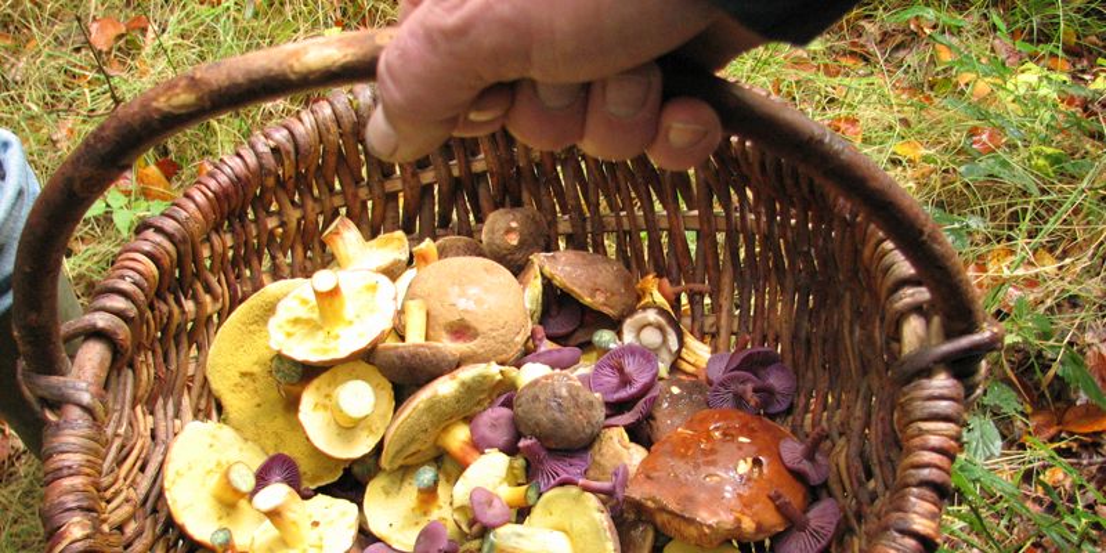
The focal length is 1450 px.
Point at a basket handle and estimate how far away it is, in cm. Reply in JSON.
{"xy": [358, 64], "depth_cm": 41.1}
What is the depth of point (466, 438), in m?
0.542
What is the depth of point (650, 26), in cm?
38.3
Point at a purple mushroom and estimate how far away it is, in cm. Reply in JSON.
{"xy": [625, 373], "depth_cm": 56.4}
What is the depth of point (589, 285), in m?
0.583
